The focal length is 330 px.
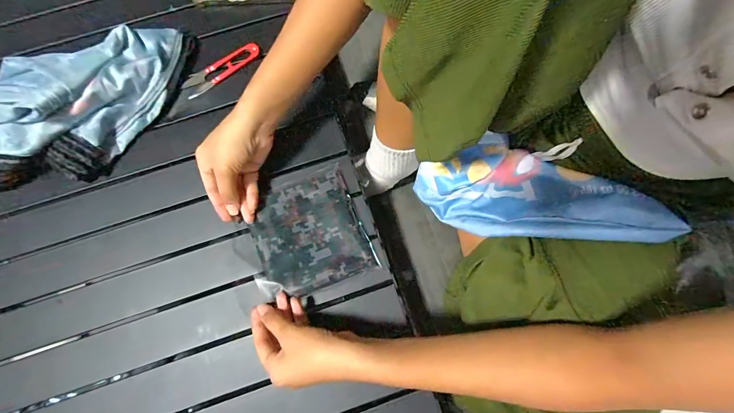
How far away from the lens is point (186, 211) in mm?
418

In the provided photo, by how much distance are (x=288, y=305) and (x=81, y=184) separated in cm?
31.7

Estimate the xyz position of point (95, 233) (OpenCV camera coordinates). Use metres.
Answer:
(-0.340, 0.033, 0.414)

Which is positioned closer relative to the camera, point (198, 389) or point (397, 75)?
point (397, 75)

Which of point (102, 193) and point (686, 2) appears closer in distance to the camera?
point (686, 2)

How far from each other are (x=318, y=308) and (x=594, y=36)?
0.355 metres

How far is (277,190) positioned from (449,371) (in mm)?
275

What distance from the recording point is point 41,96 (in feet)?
1.219

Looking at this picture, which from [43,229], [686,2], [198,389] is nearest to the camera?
[686,2]

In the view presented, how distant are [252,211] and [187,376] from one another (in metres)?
0.199

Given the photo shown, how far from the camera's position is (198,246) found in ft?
1.342

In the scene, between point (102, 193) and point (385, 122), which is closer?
point (385, 122)

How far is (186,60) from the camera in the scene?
0.468m

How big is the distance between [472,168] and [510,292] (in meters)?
0.161

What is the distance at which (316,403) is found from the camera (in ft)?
1.195

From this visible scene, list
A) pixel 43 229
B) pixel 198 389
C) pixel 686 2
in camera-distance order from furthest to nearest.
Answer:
1. pixel 43 229
2. pixel 198 389
3. pixel 686 2

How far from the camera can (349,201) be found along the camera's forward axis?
1.325ft

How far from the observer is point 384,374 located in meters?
0.280

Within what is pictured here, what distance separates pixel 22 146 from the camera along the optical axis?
0.394 metres

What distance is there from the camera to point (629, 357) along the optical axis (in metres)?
0.240

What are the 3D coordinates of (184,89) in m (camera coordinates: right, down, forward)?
(-0.253, -0.162, 0.458)

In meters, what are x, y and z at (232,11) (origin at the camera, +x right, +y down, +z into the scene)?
(-0.197, -0.285, 0.483)

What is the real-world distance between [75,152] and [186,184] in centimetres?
12.6
